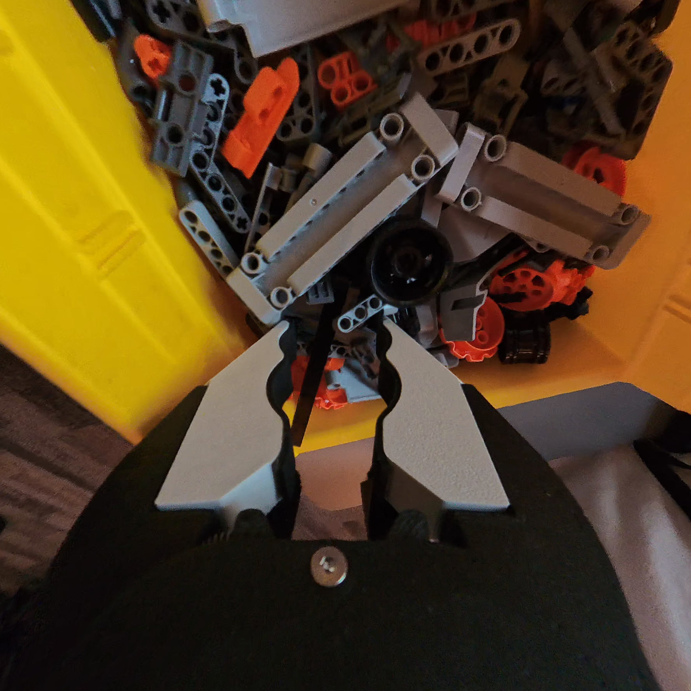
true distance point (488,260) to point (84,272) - 149 mm
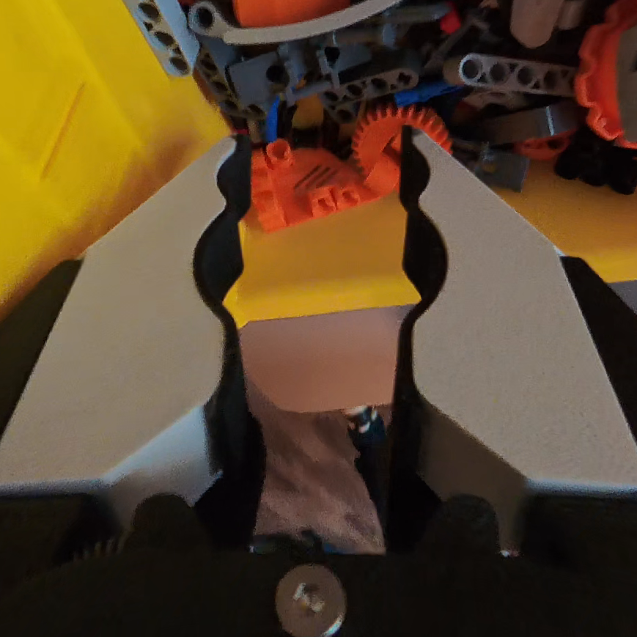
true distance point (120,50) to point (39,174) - 37 mm
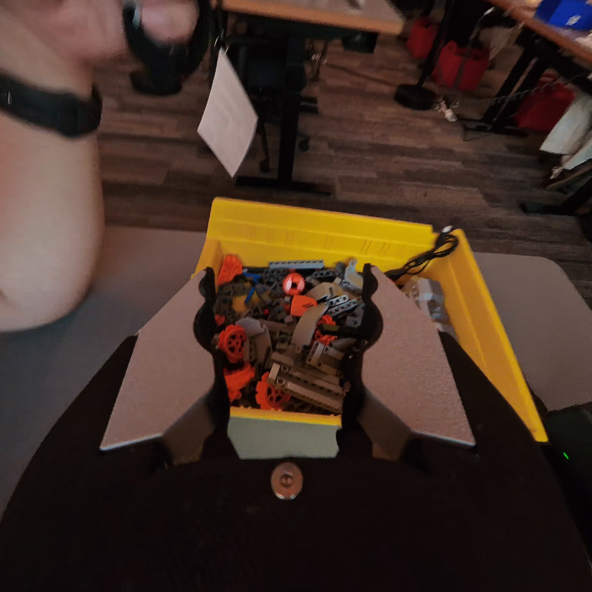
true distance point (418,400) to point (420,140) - 2585 mm
